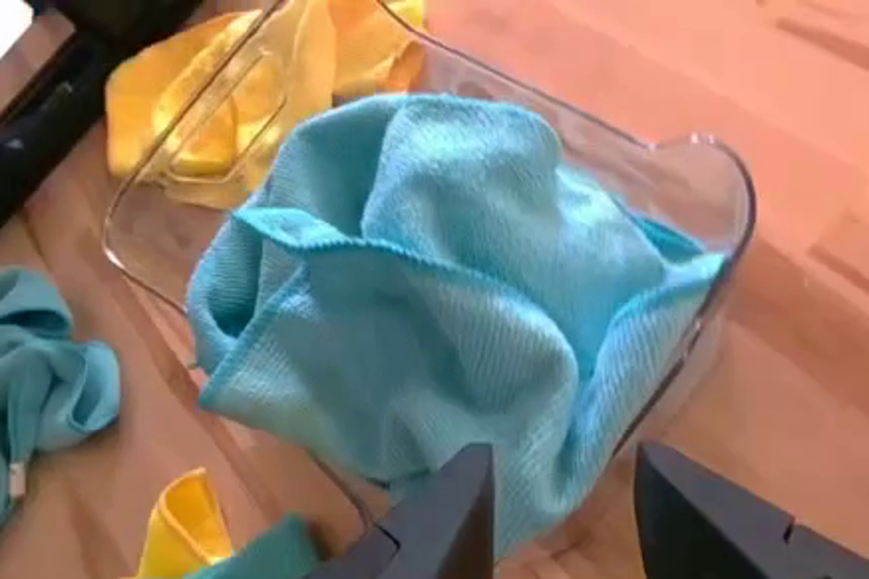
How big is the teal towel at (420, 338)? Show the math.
Real span ~ 13.2 cm
Opposite edges: (350, 468), (540, 119)
Span in the image = sqrt((540 - 350)**2 + (468 - 119)**2) = 397 px
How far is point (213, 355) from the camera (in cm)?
25.1
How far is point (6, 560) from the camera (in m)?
0.401
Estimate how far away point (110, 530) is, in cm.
37.8
